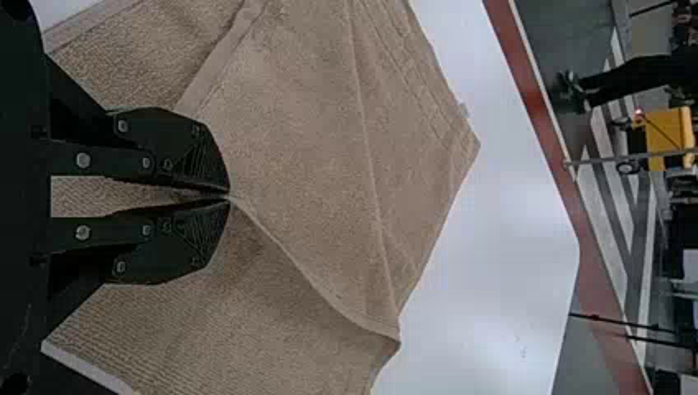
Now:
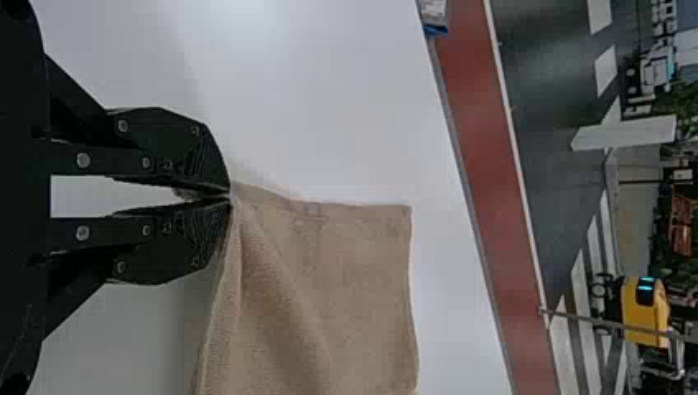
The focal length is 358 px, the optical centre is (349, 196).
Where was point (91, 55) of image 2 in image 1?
out of view
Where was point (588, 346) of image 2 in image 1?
[616, 189]
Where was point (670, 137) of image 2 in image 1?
out of view
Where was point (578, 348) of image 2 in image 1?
[607, 192]
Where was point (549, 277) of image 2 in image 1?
[570, 134]
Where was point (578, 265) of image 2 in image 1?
[597, 115]
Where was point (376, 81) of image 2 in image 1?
out of view
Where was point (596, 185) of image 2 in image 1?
[604, 24]
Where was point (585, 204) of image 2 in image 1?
[594, 49]
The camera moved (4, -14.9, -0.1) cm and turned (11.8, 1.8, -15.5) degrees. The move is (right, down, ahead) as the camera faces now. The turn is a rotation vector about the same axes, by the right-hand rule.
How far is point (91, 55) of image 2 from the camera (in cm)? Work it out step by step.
In image 1: out of view, so can't triangulate
Depth: about 22.1 cm
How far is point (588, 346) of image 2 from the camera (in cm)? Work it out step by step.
In image 1: (616, 189)
Lens distortion: small
Corrected for the turn = (616, 189) rotated by (-11.8, -1.8, 15.5) degrees = (591, 334)
Disparity in y = 334 - 346 = -12 px
Pixels from centre = 334 - 196 = 138 px
Depth = (focal length * move down - pixels from centre * move ahead) / disparity = (358 * (-14.9) - 138 * (-0.1)) / (-12) = (-5334.2 - (-13.8)) / (-12) = -5320.4 / (-12) = 443.4 cm
